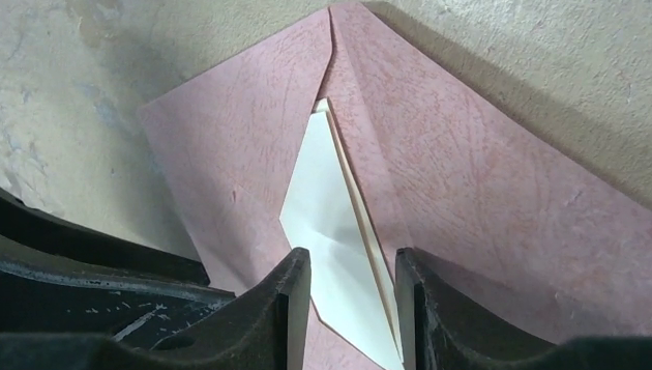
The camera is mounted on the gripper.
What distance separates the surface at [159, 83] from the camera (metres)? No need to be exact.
0.19 metres

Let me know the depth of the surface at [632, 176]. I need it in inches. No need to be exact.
4 inches

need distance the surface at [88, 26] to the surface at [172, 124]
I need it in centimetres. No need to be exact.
6 centimetres

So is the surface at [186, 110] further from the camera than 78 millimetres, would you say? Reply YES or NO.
YES

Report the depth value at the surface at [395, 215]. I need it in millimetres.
147 millimetres

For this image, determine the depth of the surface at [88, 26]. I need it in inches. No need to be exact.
8 inches

